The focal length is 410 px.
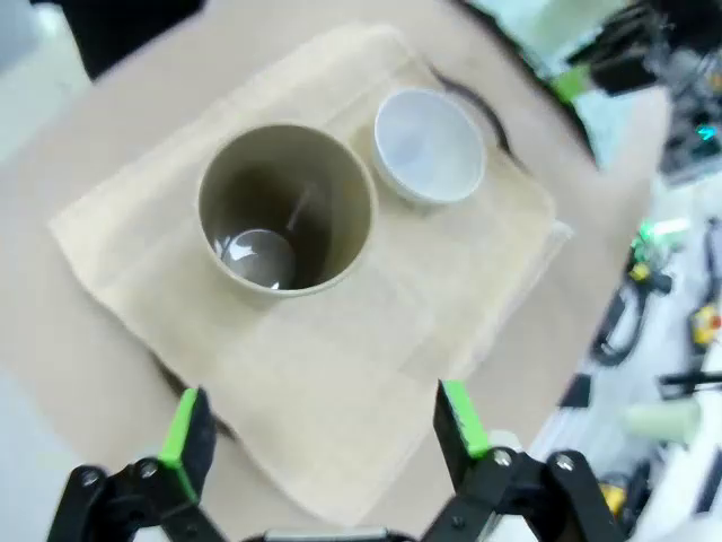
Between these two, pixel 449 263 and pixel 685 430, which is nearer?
pixel 449 263

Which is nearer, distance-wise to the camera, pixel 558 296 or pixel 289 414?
pixel 289 414

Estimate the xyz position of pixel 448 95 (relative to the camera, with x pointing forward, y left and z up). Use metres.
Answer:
(0.438, -0.112, 0.216)

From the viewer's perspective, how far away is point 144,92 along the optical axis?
0.324 metres

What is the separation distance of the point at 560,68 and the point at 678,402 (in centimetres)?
62.0

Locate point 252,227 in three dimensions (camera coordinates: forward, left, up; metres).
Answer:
(0.329, 0.083, 0.043)

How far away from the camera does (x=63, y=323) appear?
27.4 cm

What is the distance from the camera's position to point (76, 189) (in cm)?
29.2

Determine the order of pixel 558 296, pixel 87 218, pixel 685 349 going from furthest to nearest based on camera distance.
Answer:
pixel 685 349
pixel 558 296
pixel 87 218

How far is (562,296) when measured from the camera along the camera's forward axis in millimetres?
452

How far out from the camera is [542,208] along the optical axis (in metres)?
0.435

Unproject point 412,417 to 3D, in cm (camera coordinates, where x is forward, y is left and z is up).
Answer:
(34.4, -5.3, -12.1)

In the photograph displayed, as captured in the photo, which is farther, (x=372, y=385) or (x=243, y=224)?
(x=372, y=385)

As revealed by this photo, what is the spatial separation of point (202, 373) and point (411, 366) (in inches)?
7.16

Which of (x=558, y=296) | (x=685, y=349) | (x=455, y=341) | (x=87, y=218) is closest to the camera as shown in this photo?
(x=87, y=218)

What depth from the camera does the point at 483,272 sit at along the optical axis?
15.74 inches

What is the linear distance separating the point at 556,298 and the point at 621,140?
351 mm

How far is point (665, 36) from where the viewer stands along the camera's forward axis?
7.68 inches

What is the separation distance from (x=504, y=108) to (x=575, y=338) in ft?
0.989

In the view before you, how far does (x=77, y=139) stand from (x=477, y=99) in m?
0.410

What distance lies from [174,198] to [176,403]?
16.9 centimetres

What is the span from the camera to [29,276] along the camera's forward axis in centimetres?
26.9

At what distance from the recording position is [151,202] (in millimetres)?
312
